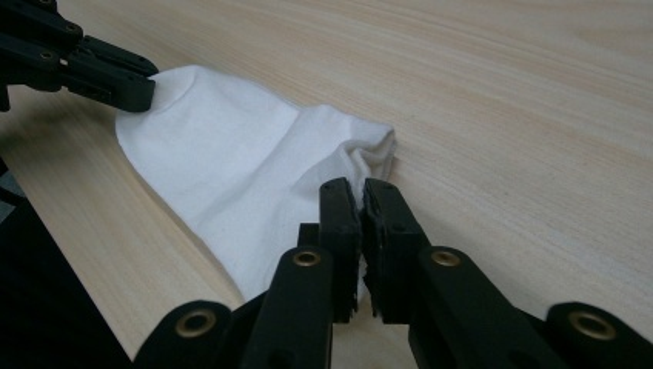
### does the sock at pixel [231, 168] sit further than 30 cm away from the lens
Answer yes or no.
No.

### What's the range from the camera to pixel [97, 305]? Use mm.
About 158 mm.

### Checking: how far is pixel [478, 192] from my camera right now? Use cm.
About 13.6 cm.

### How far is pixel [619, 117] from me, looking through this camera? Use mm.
About 136 mm.

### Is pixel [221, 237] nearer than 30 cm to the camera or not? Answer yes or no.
Yes.

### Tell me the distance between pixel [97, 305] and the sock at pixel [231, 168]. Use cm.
About 9.0 cm.

